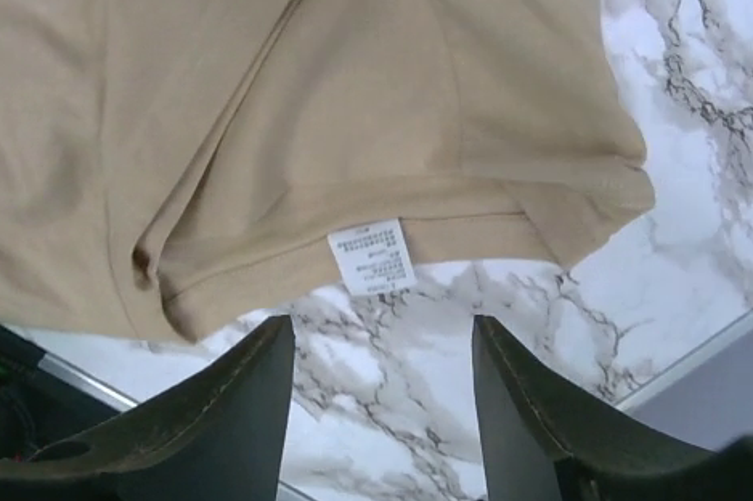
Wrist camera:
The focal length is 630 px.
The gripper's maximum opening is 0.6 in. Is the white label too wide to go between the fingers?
Yes.
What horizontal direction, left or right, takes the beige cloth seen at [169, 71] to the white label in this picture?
Right.
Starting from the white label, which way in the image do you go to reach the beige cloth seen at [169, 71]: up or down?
Up.
